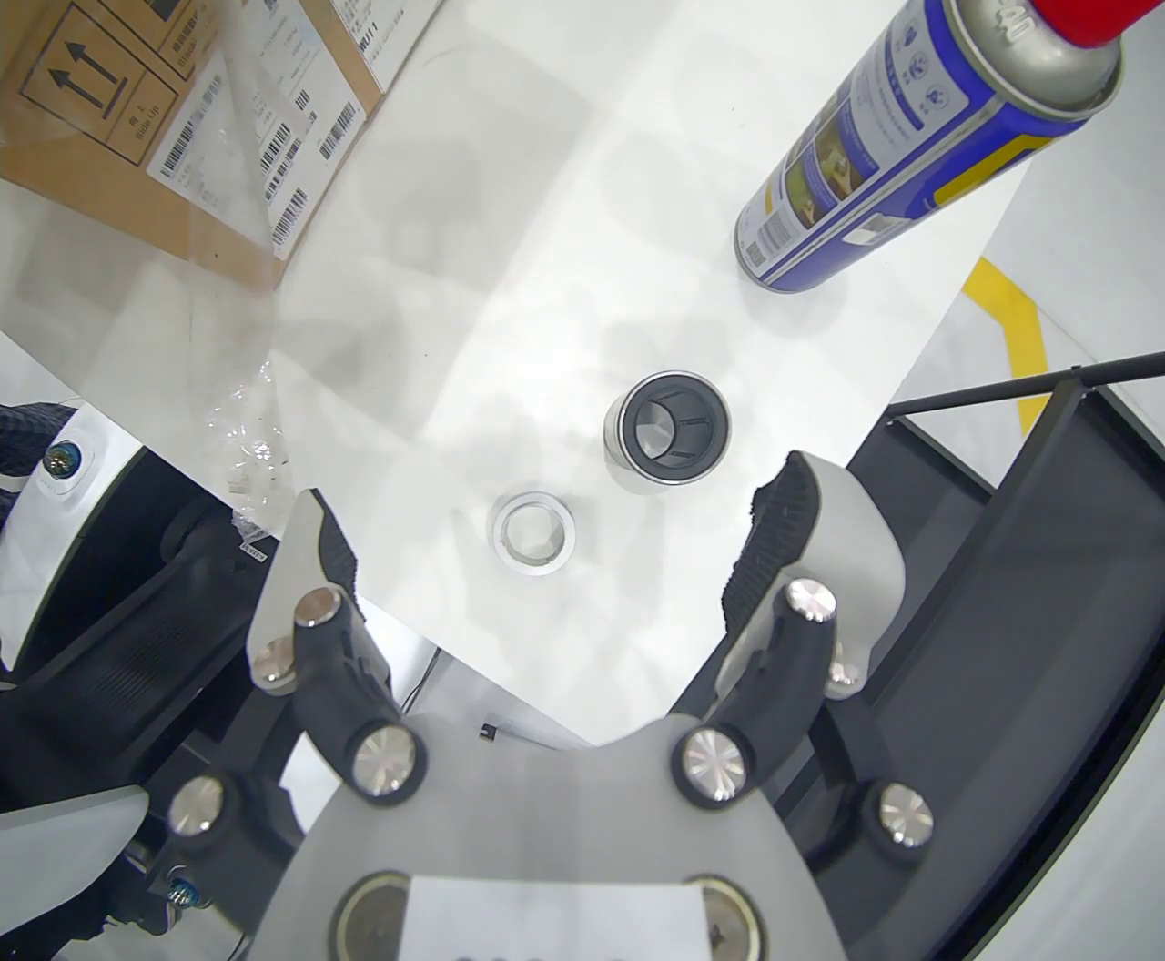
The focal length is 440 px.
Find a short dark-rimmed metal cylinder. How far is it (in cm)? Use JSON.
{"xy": [669, 429], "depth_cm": 25.8}
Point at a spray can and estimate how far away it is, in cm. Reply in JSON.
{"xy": [965, 88], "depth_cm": 10.4}
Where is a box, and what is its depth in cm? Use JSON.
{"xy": [119, 101], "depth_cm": 11.7}
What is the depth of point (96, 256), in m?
0.26
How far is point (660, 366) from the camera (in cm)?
25.9
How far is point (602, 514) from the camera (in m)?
0.27
